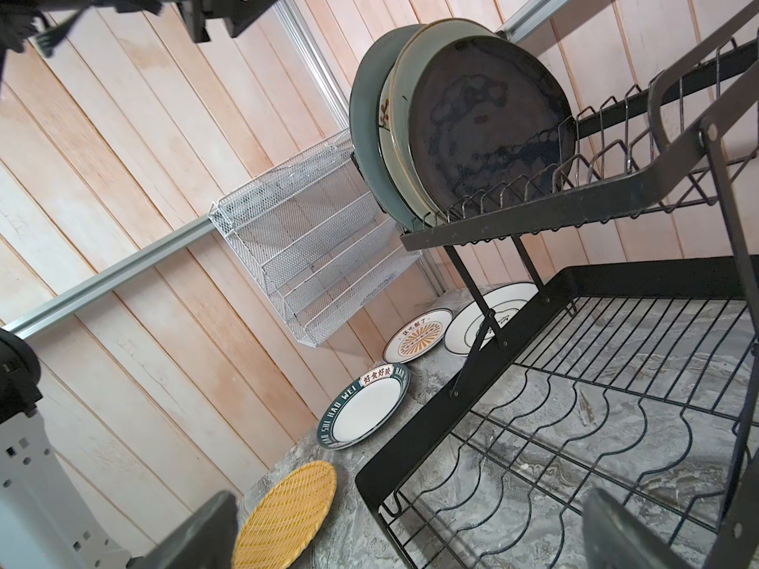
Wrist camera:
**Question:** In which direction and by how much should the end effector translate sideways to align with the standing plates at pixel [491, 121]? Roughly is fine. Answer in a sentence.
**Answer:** The lateral offset of the standing plates at pixel [491, 121] from the gripper fingertips is 9 centimeters to the right.

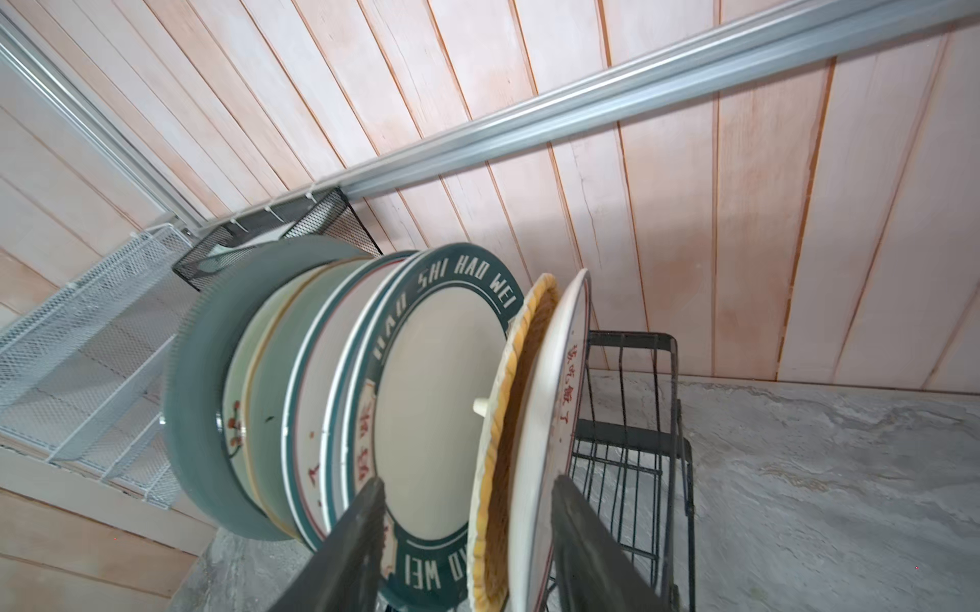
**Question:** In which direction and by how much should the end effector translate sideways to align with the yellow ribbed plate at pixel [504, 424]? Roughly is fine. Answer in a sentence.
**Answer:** The lateral offset of the yellow ribbed plate at pixel [504, 424] from the gripper fingertips is 2 centimeters to the right.

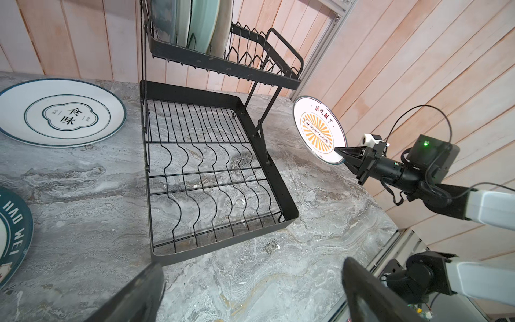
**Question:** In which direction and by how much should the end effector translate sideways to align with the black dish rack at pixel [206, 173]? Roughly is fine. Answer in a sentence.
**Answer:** The lateral offset of the black dish rack at pixel [206, 173] from the gripper fingertips is 11 centimeters to the left.

